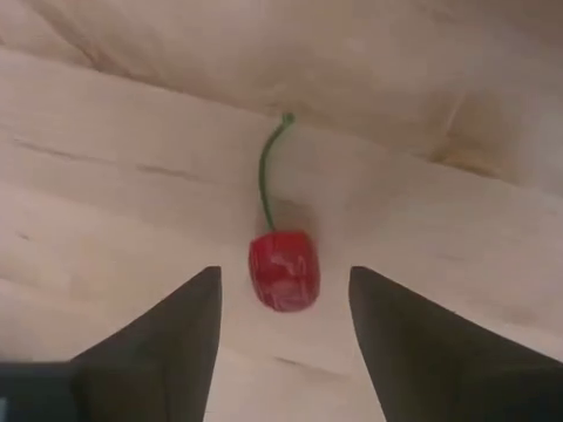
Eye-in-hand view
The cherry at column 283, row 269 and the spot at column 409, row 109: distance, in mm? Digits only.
58
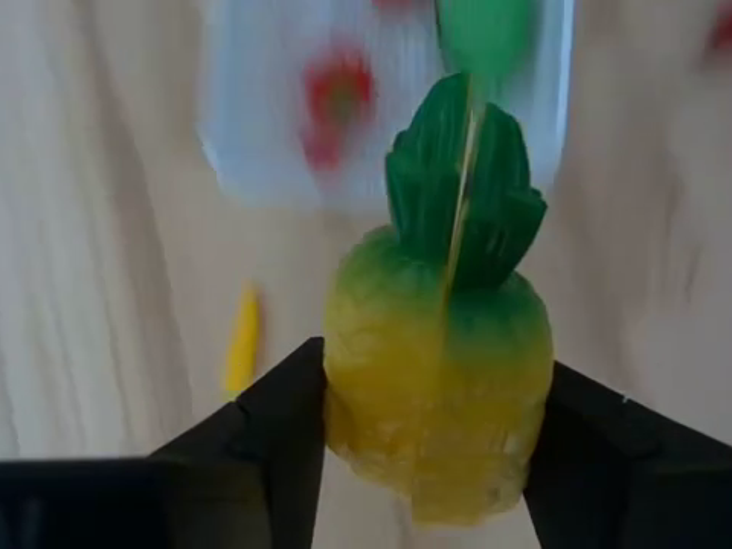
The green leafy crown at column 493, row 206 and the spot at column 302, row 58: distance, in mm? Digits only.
260
